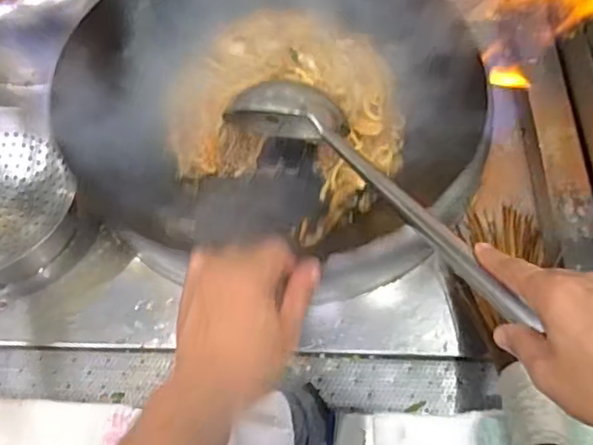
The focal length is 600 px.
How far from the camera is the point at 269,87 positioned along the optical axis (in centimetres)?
65.1

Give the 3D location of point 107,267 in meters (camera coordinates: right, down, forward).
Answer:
(-0.250, 0.059, 0.776)

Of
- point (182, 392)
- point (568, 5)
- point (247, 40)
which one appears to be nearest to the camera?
point (182, 392)

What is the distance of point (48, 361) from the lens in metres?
0.726

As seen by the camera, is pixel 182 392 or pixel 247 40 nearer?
pixel 182 392

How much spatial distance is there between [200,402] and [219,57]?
47.8cm

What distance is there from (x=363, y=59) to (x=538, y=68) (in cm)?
28.6

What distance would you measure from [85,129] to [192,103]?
0.179 m

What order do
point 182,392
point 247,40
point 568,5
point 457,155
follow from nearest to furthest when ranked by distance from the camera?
point 182,392 < point 457,155 < point 568,5 < point 247,40

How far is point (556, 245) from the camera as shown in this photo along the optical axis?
750 mm

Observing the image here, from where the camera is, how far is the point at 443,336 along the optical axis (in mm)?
723

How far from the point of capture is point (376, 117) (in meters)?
0.701

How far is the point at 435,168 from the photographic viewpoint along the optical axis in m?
0.597

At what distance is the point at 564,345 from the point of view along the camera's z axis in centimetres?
34.1

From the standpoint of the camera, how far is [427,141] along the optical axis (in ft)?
2.002

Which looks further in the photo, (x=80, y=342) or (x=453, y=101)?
(x=80, y=342)

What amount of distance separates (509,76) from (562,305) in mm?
404

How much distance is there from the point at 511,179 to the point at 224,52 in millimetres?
417

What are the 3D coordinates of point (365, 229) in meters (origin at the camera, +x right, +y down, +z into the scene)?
(0.068, 0.007, 0.603)

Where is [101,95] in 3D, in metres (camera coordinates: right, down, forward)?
(-0.196, -0.127, 0.590)

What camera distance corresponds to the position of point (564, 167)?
2.606ft

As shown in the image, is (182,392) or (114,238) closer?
(182,392)

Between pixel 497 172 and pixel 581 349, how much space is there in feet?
1.739
